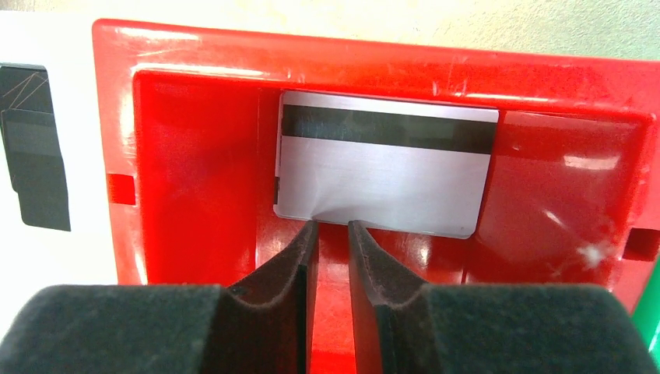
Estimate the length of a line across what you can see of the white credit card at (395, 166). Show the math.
Actual size ≈ 8.5 cm
Edge pixels: (278, 156), (486, 174)
Apparent size = √((486 − 278)² + (174 − 156)²) = 209 px
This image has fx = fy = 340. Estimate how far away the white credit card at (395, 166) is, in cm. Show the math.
Distance = focal length × actual size ÷ apparent size = 340 × 8.5 ÷ 209 = 13.8 cm
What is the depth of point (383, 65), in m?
0.065
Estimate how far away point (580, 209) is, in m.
0.082
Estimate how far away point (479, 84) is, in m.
0.065
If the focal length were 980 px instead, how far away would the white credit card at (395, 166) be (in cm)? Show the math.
Distance = focal length × actual size ÷ apparent size = 980 × 8.5 ÷ 209 = 39.9 cm
